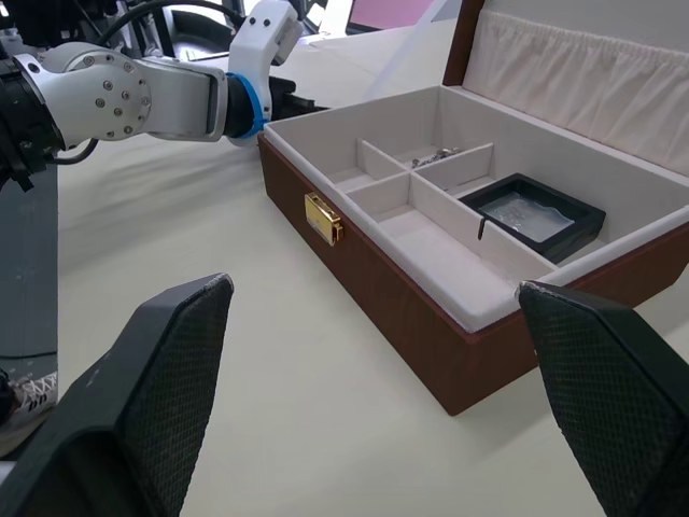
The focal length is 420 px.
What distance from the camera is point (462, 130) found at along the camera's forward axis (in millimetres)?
343

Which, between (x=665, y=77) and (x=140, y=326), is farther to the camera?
(x=665, y=77)

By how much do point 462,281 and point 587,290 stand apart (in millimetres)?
72

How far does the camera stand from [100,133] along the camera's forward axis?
275 mm

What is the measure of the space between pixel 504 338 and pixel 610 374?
96 millimetres

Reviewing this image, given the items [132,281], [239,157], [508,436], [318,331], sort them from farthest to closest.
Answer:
[239,157] > [132,281] > [318,331] > [508,436]

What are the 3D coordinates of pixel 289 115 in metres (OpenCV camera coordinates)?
(-0.049, -0.129, 0.375)

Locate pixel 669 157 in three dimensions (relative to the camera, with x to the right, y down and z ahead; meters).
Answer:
(0.191, -0.060, 0.241)

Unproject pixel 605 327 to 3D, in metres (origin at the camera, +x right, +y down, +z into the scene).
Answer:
(0.045, 0.012, 0.071)

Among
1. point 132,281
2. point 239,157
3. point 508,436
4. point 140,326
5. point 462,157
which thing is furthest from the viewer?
point 239,157

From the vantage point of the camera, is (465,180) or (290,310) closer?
(290,310)

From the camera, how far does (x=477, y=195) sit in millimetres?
277

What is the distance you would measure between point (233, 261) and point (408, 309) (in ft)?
0.439

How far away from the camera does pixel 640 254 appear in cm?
18.7

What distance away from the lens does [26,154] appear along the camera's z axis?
25.1 centimetres

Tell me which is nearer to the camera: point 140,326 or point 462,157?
point 140,326

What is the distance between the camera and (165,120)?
306 millimetres

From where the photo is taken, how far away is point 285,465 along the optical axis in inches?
6.64

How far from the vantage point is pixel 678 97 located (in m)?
0.231

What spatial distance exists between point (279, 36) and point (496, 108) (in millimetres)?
186

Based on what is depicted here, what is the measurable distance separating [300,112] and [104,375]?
0.350 m

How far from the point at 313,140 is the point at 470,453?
0.785 feet

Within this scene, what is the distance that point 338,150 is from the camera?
0.333 metres
